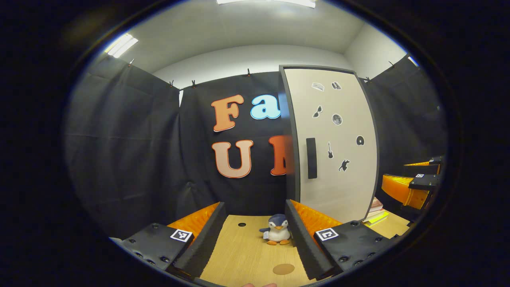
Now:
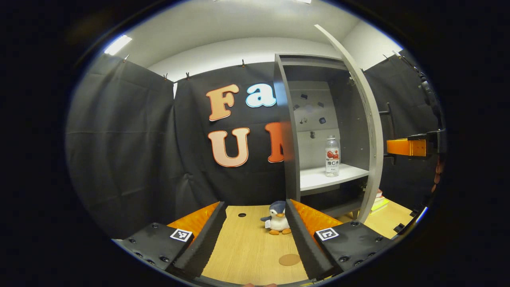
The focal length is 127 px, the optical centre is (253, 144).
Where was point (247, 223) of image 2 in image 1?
[246, 232]
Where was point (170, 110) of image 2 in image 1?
[175, 118]
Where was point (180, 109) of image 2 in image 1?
[185, 118]
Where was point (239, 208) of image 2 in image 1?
[239, 217]
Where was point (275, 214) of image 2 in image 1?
[273, 226]
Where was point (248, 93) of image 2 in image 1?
[253, 104]
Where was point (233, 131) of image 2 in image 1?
[237, 143]
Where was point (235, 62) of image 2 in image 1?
[241, 71]
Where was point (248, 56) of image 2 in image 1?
[254, 65]
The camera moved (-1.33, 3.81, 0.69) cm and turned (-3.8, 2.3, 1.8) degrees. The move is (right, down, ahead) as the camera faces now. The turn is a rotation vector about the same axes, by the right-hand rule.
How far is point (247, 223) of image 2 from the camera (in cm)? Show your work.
Same point in image 1: (246, 232)
Lens distortion: too large to triangulate
Depth ≈ 66.4 cm
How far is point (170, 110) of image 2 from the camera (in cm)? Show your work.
Same point in image 1: (175, 118)
Lens distortion: too large to triangulate
Depth ≈ 93.0 cm
